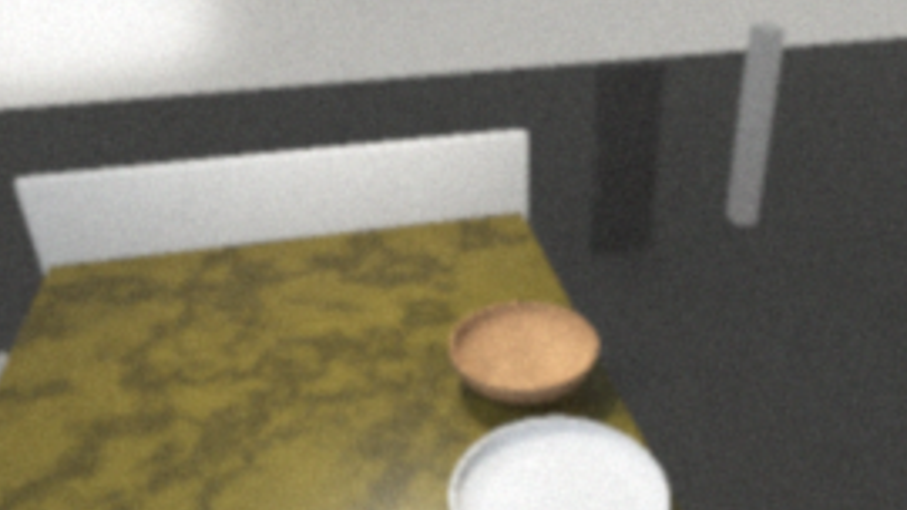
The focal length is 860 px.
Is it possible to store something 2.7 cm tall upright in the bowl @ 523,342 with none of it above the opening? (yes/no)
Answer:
Yes.
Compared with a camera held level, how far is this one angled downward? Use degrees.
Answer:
Around 30 degrees.
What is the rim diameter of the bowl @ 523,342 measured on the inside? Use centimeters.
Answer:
Around 18.3 cm.
